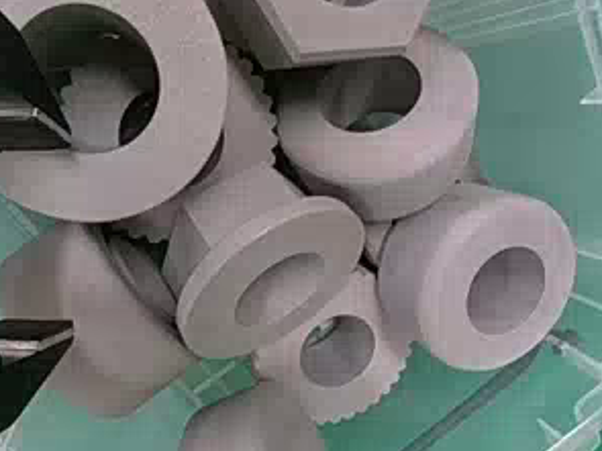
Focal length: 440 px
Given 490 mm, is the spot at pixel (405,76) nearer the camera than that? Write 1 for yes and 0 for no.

1

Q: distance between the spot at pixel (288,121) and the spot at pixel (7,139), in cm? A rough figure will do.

13

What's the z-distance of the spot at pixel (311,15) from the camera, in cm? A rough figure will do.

17

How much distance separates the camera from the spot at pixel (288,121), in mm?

220

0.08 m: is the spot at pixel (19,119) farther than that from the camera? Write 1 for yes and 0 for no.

1

